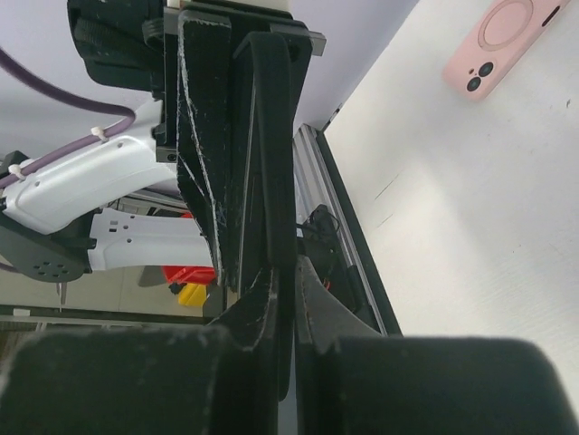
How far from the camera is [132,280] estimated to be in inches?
102.97

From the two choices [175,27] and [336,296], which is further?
[336,296]

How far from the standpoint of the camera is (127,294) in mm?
2568

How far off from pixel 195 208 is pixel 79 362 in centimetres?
17.4

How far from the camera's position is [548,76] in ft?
1.088

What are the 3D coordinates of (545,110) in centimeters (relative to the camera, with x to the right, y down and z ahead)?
(23.9, -10.5, 32.9)

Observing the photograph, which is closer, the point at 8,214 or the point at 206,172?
the point at 206,172

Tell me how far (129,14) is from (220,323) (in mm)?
218

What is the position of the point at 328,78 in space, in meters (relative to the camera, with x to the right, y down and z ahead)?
(0.072, -0.270, 0.663)

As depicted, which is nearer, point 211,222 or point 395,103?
point 211,222

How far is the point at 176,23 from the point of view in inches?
6.34

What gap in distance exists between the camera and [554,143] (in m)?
0.316

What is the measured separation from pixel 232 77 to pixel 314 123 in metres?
0.607

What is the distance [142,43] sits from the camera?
22.7cm

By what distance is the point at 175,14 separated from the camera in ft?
0.518

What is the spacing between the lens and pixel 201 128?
162mm

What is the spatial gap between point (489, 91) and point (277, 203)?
0.367m
